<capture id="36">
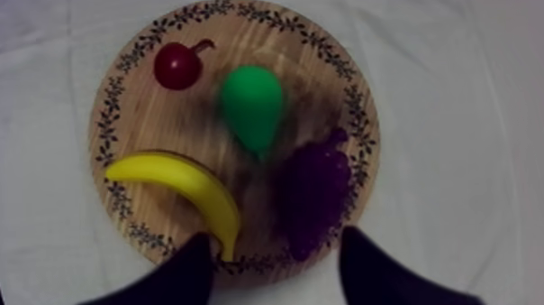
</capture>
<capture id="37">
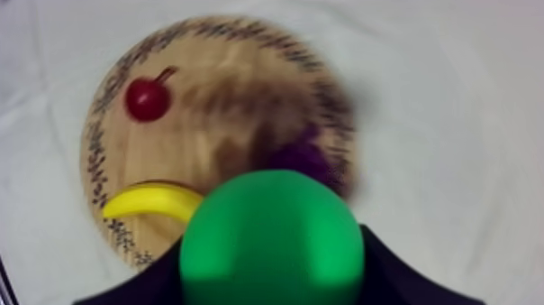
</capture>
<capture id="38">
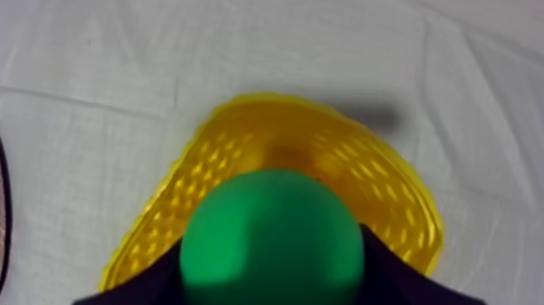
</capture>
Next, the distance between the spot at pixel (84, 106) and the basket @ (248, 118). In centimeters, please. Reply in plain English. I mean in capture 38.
roughly 20.4 cm
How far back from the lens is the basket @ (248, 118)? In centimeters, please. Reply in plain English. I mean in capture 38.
Somewhere near 21.4 cm.
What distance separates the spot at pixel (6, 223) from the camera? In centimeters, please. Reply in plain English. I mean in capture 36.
Roughly 30.9 cm from the viewpoint.
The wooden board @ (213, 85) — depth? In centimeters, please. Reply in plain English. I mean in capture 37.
37.6 cm, roughly.
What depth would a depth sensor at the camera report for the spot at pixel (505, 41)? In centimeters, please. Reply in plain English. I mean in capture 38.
I'd say 33.0 cm.
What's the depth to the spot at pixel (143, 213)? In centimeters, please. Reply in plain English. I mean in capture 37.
That's 35.5 cm.
